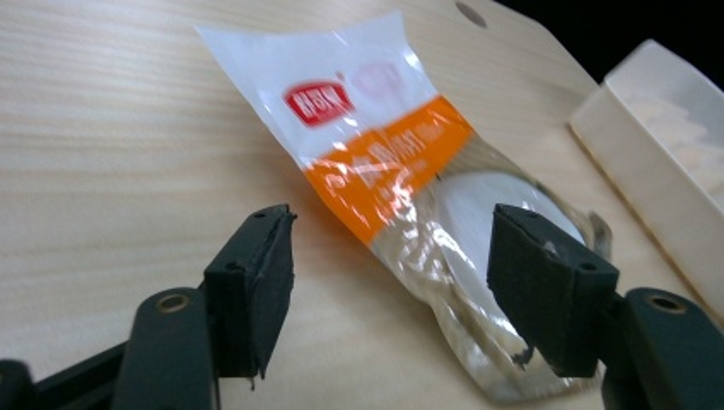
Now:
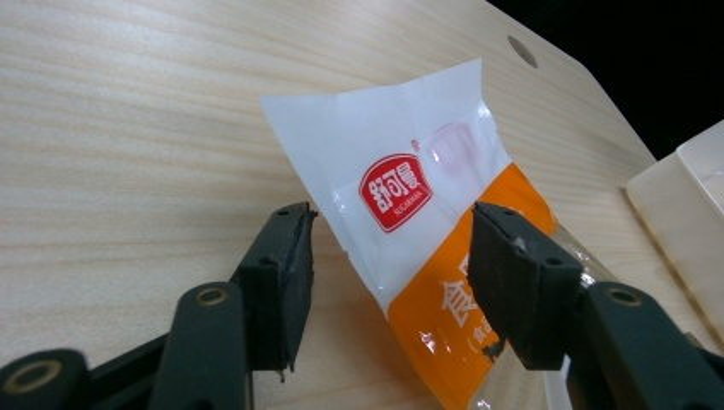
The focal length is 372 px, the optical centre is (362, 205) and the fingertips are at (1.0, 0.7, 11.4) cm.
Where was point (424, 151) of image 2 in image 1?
[348, 80]
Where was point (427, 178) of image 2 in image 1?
[350, 99]
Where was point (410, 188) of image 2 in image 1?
[333, 104]
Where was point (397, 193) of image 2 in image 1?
[320, 106]
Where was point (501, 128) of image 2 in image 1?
[434, 72]
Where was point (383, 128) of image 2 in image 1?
[307, 59]
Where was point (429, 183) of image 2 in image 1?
[352, 102]
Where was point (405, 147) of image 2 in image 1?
[329, 76]
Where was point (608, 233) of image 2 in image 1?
[549, 157]
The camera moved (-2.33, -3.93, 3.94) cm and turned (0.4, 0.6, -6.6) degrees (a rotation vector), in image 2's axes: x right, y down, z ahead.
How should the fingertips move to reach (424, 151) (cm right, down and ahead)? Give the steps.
Same point in image 1: (348, 80)
Lens distortion: small
Without the rotation = (348, 80) rotated by (-0.4, -0.6, 6.6) degrees = (358, 82)
Disparity in y = 82 − 151 = -69 px
Pixels from centre = 82 − 205 = -123 px
Depth = (focal length × move down − pixels from centre × move ahead) / disparity = (372 × (-3.93) − (-123) × 3.94) / (-69) = (-1461.96 − (-484.62)) / (-69) = -977.34 / (-69) = 14.2 cm
Right of the camera = (x − centre x) × depth / focal length = (424 − 362) × 14.2 / 372 = 2.4 cm
Down from the camera = (y − centre y) × depth / focal length = (151 − 205) × 14.2 / 372 = -2.1 cm
Offset = (right, down, depth) − fingertips = (2.4, -2.1, 14.2) − (1.0, 0.7, 11.4) = (1.4, -2.8, 2.8) cm
Would the fingertips close on that exact spot? no
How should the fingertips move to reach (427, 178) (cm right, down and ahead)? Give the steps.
Same point in image 1: (350, 99)
Lens distortion: small
Without the rotation = (350, 99) rotated by (-0.4, -0.6, 6.6) degrees = (358, 101)
Disparity in y = 101 − 178 = -77 px
Pixels from centre = 101 − 205 = -104 px
Depth = (focal length × move down − pixels from centre × move ahead) / disparity = (372 × (-3.93) − (-104) × 3.94) / (-77) = (-1461.96 − (-409.76)) / (-77) = -1052.2 / (-77) = 13.7 cm
Right of the camera = (x − centre x) × depth / focal length = (427 − 362) × 13.7 / 372 = 2.4 cm
Down from the camera = (y − centre y) × depth / focal length = (178 − 205) × 13.7 / 372 = -1.0 cm
Offset = (right, down, depth) − fingertips = (2.4, -1.0, 13.7) − (1.0, 0.7, 11.4) = (1.4, -1.7, 2.3) cm
Would the fingertips close on that exact spot? no
